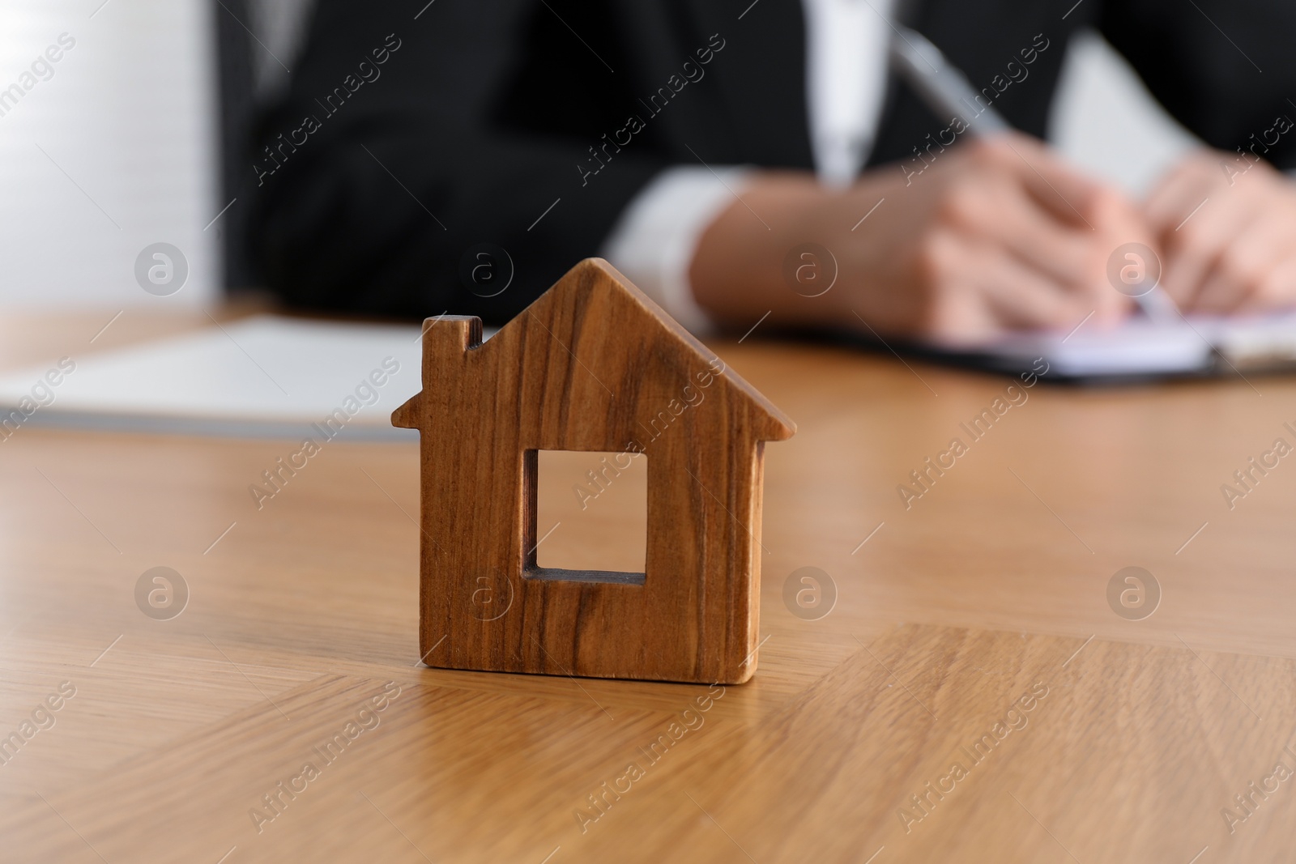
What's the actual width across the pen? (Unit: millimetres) 11 mm
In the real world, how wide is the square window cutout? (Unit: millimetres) 23 mm
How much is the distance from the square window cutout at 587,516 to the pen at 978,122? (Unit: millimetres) 298 mm
